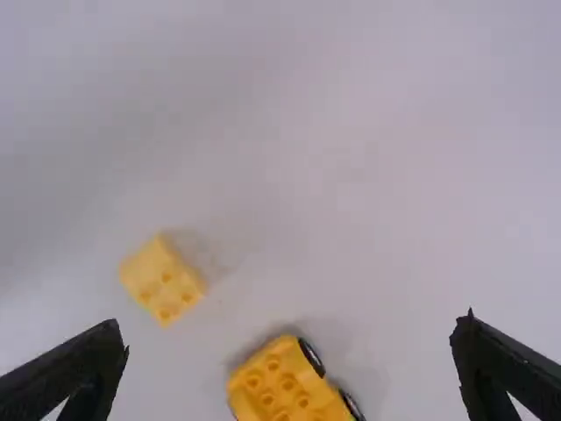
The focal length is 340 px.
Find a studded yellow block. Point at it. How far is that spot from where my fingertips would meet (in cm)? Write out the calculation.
Where the fingertips would meet: at (289, 338), depth ≈ 9.5 cm
Studded yellow block: at (163, 281), depth ≈ 19.8 cm
Forward = object depth − fingertip depth = 19.8 − 9.5 = 10.3 cm
Right of the fingertips ≈ -7.3 cm
Down from the fingertips ≈ 0.5 cm
Total distance = √(forward² + right² + down²) = √(10.3² + (-7.3)² + 0.5²) = 12.6 cm
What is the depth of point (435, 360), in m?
0.248
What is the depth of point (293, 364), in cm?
21.1
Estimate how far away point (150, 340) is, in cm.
22.5
